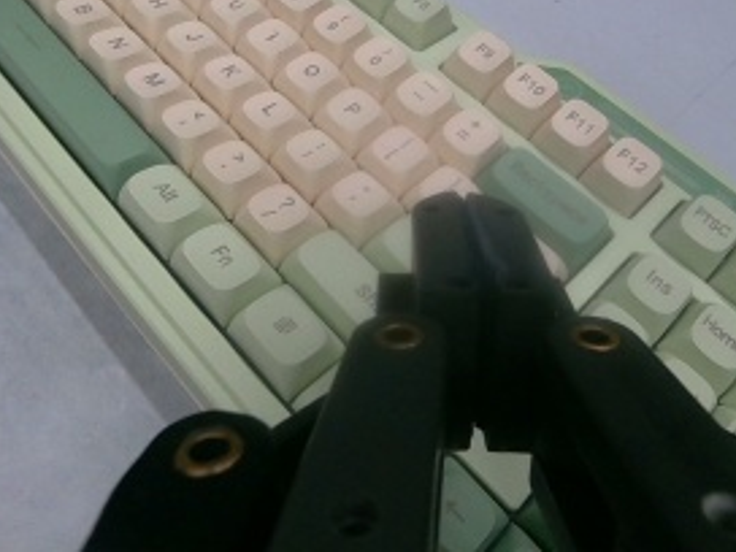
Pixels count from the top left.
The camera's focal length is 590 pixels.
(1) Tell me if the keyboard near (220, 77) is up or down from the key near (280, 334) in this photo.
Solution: up
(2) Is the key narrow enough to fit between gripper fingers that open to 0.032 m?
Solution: yes
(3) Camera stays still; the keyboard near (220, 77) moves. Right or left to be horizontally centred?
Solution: right
